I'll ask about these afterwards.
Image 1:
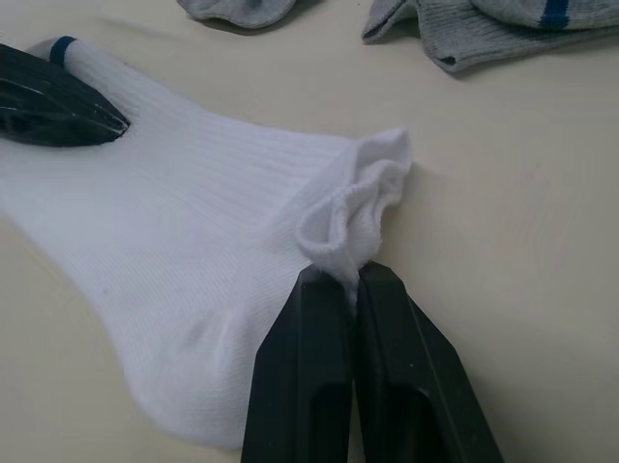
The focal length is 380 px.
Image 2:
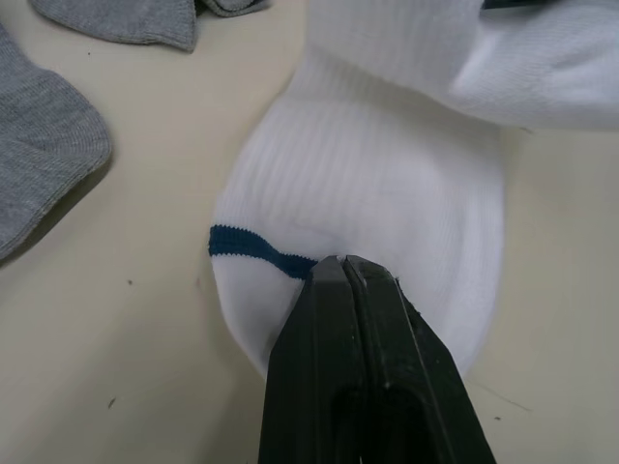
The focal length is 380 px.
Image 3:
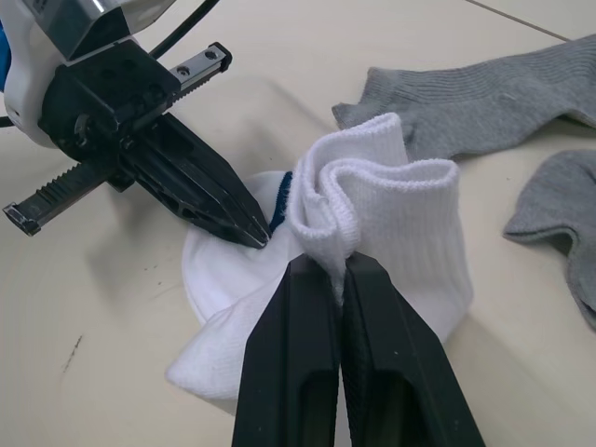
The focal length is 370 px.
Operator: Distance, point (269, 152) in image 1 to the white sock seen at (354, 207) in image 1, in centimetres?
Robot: They're about 4.7 centimetres apart.
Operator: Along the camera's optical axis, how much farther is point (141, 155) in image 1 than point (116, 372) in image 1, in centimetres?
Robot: Around 5.2 centimetres, I think.
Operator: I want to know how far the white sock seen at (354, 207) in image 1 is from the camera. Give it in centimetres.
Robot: 9.6 centimetres or so.
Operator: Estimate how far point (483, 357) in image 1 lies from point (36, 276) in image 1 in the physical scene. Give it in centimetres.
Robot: Around 13.8 centimetres.
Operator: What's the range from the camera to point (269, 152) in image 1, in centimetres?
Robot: Approximately 13.0 centimetres.
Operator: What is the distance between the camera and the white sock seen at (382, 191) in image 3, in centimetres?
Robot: About 9.3 centimetres from the camera.
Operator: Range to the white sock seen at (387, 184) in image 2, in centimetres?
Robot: About 11.5 centimetres from the camera.
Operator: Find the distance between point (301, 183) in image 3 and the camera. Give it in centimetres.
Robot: The camera is 10.0 centimetres from point (301, 183) in image 3.
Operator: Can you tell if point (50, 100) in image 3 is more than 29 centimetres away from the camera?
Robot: No.
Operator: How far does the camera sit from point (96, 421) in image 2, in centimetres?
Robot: 8.4 centimetres, roughly.
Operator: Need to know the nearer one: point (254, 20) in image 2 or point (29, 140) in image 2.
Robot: Should be point (29, 140) in image 2.
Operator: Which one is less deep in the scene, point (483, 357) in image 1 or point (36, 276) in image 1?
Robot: The closer one is point (483, 357) in image 1.
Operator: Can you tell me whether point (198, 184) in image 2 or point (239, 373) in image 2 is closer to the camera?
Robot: That would be point (239, 373) in image 2.
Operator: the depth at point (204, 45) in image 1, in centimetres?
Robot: Roughly 19.1 centimetres.
